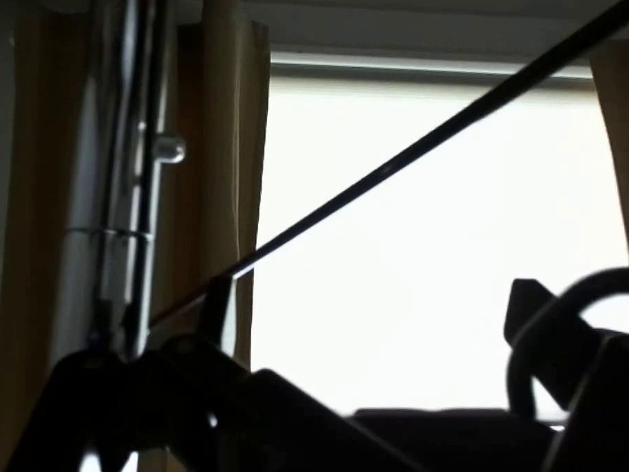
How far from the point at (458, 214) is the point at (286, 22) (millimeters)? Return JSON. -> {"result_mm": 682}
What distance separates the point at (303, 367) from the point at (212, 224) (millimeters)? Return JSON. -> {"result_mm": 394}
Given the point at (12, 297) and the point at (286, 22), return the one closer to the camera. Return JSON. -> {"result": "point at (12, 297)"}
Which is closer: the point at (458, 214), the point at (212, 224)? Return JSON. -> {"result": "point at (212, 224)"}
Estimate the distance that separates the point at (219, 433) and the point at (403, 292). (in millimeters) Return JSON. -> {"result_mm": 1181}
Between the point at (403, 292) and the point at (219, 433), what's closest to the camera? Return JSON. -> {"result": "point at (219, 433)"}
Depth of the point at (303, 367) from the viewer (millimeters)? Return JSON. -> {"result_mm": 1179}
